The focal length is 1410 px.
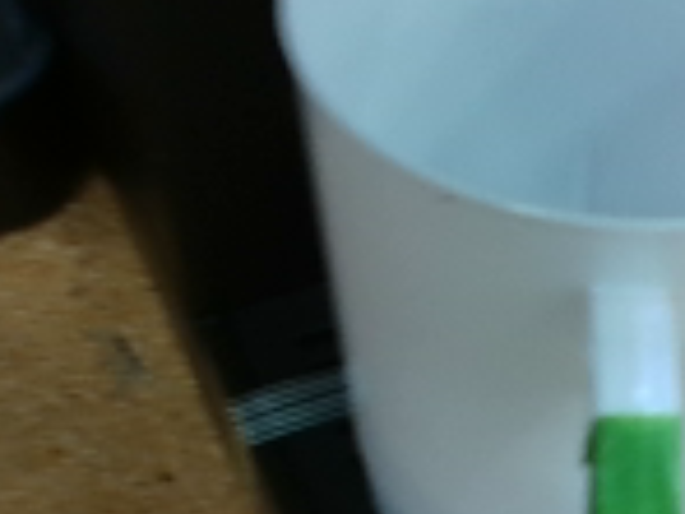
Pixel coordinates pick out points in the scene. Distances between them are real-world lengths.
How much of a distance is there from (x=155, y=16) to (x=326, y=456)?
6.8cm

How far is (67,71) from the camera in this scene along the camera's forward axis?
0.919ft

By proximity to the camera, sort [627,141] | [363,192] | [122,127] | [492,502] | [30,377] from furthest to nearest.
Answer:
[30,377]
[122,127]
[627,141]
[492,502]
[363,192]

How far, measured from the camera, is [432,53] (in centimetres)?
19.2

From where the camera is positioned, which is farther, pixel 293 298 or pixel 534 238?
pixel 293 298

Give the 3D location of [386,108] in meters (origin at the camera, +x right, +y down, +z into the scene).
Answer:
(0.006, -0.020, 0.191)

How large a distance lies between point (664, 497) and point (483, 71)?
0.299 ft

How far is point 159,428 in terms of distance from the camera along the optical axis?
0.257 metres

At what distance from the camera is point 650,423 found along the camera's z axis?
0.121 metres

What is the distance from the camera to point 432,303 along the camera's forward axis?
0.148 metres

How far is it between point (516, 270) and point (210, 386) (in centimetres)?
11.1

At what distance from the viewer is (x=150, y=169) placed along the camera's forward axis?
0.221 meters

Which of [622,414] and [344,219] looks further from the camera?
[344,219]

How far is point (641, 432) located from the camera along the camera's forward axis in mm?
121

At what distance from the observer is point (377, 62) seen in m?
0.184

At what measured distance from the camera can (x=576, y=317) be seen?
138mm

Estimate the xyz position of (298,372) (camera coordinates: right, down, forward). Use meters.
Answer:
(-0.007, 0.018, 0.225)

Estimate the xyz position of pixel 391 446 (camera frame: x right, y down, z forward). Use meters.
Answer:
(0.006, 0.024, 0.180)

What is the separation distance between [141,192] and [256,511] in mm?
57

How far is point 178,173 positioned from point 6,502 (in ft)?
0.238

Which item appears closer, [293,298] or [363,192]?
[363,192]

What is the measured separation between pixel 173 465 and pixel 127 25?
8.7 cm

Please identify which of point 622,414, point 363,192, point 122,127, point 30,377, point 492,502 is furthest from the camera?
point 30,377
